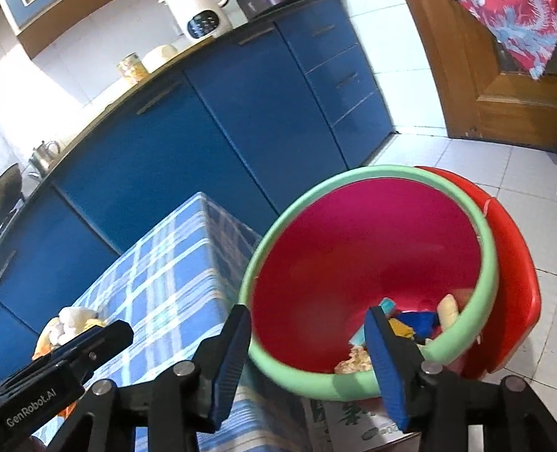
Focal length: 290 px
From the lens, the red stool at (515,273) is about 0.201 m away.
By my estimate, the bin at (372,265) is 0.391 m from the camera.
For the spot at pixel (410,277) versus the spot at pixel (296,188), closer to the camera is the spot at pixel (410,277).
Seen from the camera, the spot at pixel (323,105) lies at a depth of 1.042 m.
Seen from the camera, the spot at pixel (152,319) lies at a depth of 0.305 m.
Relative to the spot at pixel (337,201), the spot at pixel (523,224) is further back by 0.313 m.
Along the camera's viewing axis, the spot at pixel (437,53) is 0.839 m out.
